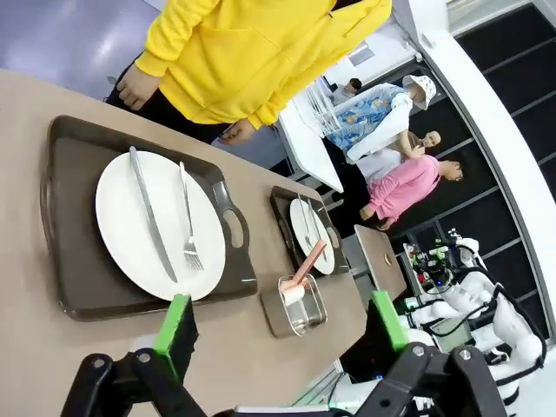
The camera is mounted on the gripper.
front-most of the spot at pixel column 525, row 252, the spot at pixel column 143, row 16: the spot at pixel column 143, row 16
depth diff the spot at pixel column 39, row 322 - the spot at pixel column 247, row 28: -32.3 centimeters
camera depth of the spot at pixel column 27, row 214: 29.7 centimeters
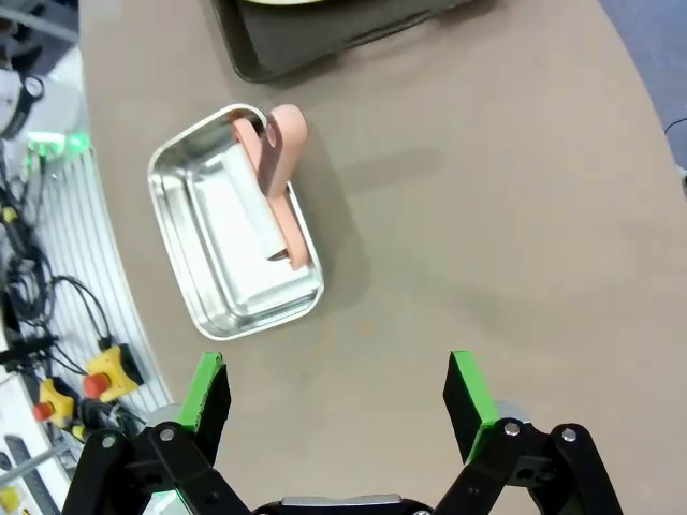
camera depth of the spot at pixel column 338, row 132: 34.1 centimeters
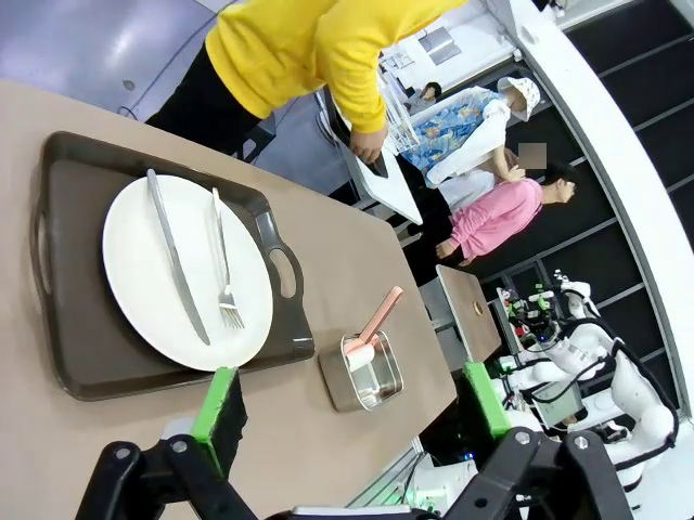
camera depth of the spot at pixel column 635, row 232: 287.2 centimeters
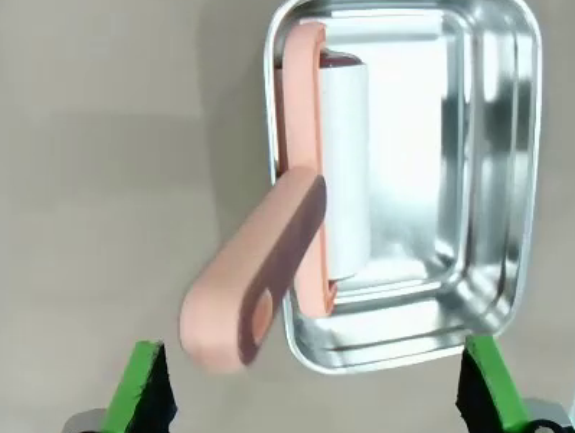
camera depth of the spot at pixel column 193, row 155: 26.6 centimeters
